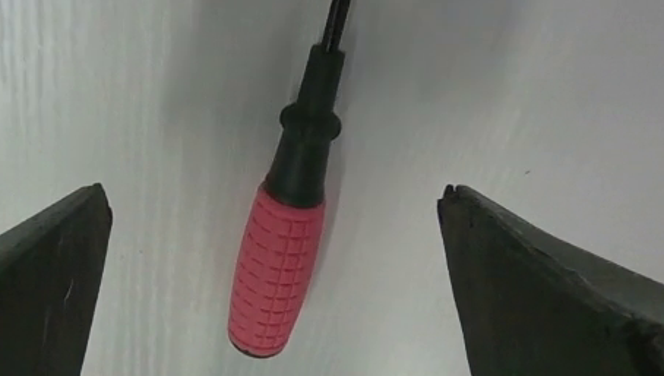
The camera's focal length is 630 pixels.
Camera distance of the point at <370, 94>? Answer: 17.6 cm
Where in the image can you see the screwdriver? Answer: <278, 272>
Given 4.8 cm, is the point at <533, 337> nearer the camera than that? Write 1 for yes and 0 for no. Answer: 0
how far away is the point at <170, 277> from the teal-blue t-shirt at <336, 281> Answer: can't see any teal-blue t-shirt
